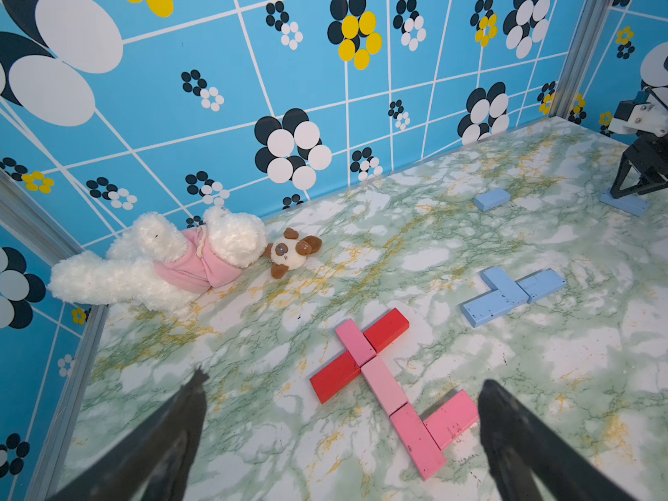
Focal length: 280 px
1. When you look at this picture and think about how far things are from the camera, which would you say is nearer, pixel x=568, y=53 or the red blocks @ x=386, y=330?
The red blocks @ x=386, y=330
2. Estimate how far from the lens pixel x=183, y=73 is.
44.5 cm
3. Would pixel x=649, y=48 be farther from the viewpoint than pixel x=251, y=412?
Yep
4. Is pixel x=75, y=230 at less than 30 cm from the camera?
Nope
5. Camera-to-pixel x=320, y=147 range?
61.3 cm
